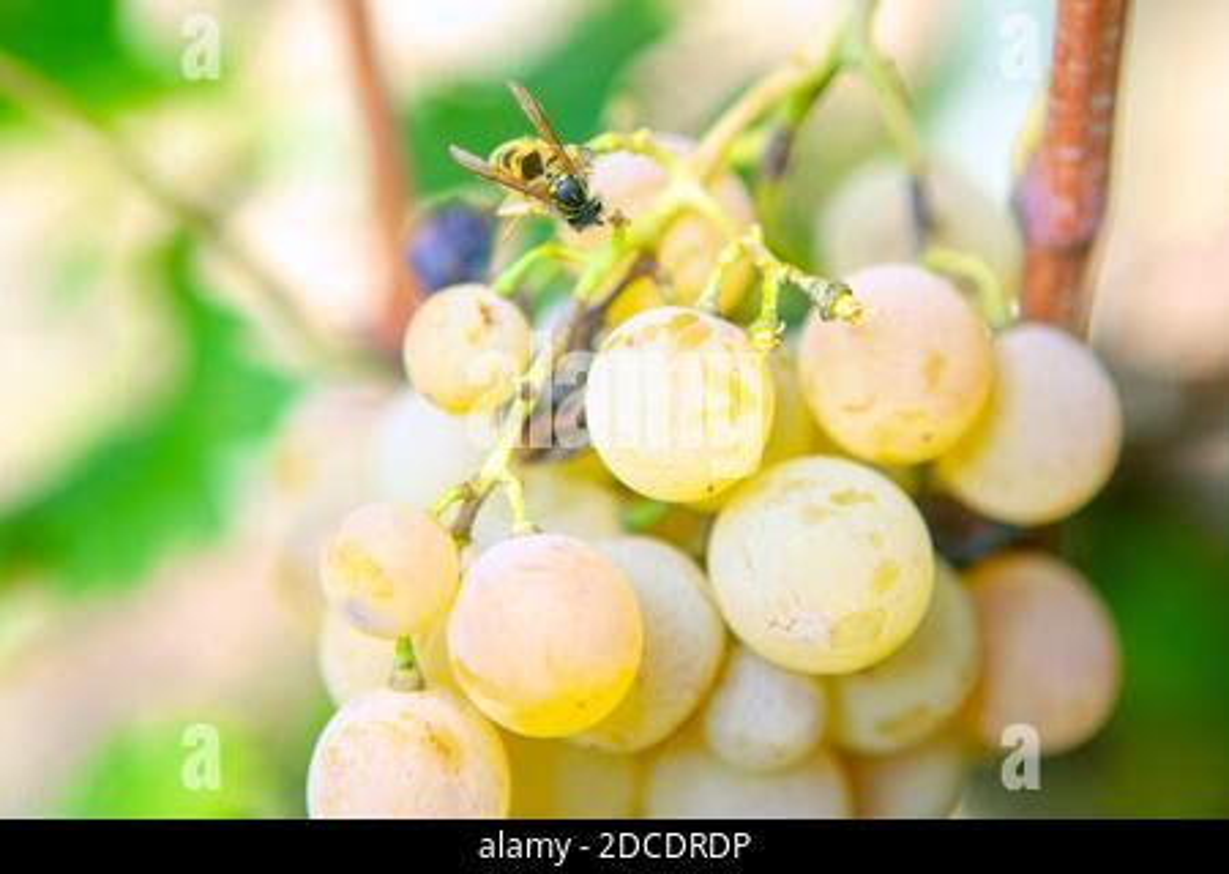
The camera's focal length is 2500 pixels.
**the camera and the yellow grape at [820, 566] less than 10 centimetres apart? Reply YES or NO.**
NO

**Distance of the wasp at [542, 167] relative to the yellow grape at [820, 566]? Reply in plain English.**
They're about 4.1 centimetres apart.

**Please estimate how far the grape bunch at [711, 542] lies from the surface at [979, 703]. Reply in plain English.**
It's about 4.2 centimetres.

